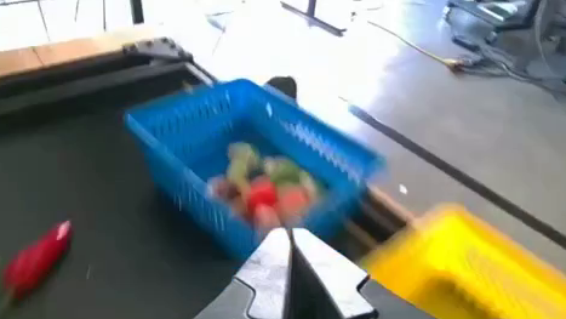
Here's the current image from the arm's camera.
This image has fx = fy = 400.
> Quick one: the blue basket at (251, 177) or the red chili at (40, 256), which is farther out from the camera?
the blue basket
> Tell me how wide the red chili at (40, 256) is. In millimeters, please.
approximately 21 mm
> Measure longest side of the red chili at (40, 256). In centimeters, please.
approximately 5.4 cm
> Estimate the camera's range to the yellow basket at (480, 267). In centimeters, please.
approximately 21.3 cm
